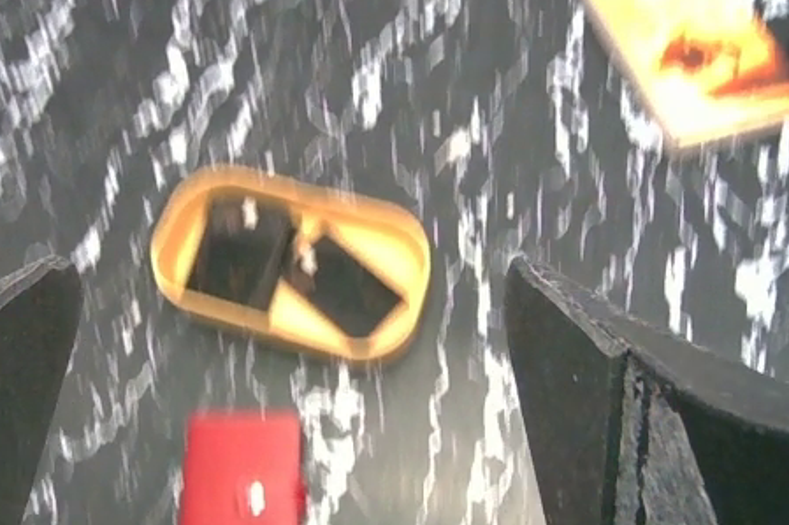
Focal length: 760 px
The distance from the camera to the holder at column 241, row 503 is 466mm.
The side offset from the fingertips to the holder at column 241, row 503 works out to 43mm to the left.
